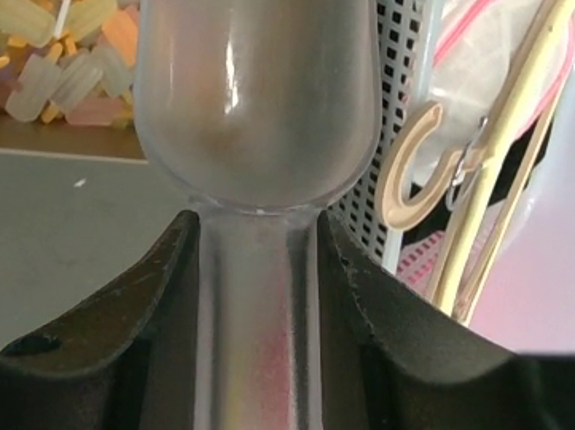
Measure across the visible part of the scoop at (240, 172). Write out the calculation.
True span: about 4.4 cm
Edge pixels: (168, 172), (362, 172)
Span in pixels = 362 - 168 = 194 px
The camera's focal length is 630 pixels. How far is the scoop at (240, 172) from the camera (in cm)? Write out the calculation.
Distance from the camera = focal length * true span / span in pixels = 630 * 4.4 / 194 = 14.3 cm
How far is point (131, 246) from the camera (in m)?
0.367
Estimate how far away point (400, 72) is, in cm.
34.5
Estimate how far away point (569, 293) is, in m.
0.609
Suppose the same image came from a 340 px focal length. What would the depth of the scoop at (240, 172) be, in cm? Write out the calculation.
Distance from the camera = focal length * true span / span in pixels = 340 * 4.4 / 194 = 7.7 cm
